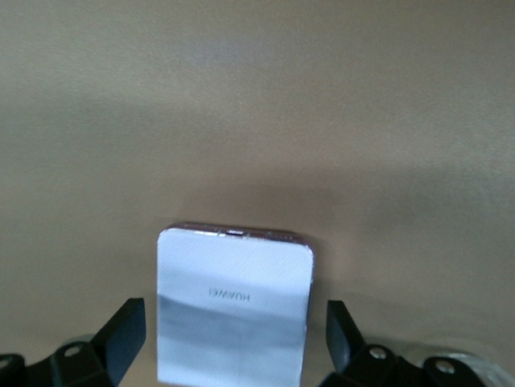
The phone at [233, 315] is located 0.6 inches from the end effector's fingertips.
